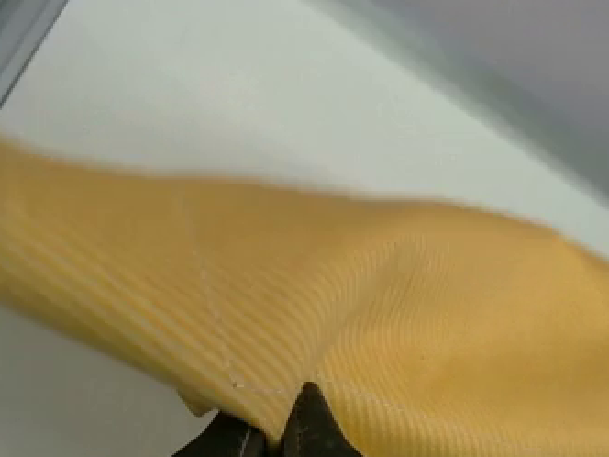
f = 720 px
Is the gap between the camera and the surface at x=329, y=39 smaller than 51 inches? Reply YES or NO.
Answer:
YES
Estimate the distance between the camera and the surface at x=248, y=443.
Answer:
About 4.1 inches.
Estimate the camera's range to the surface at x=441, y=70.
Answer:
Approximately 23.4 inches.
What's the distance from my viewpoint to the surface at x=138, y=406?
Answer:
About 16.3 inches.
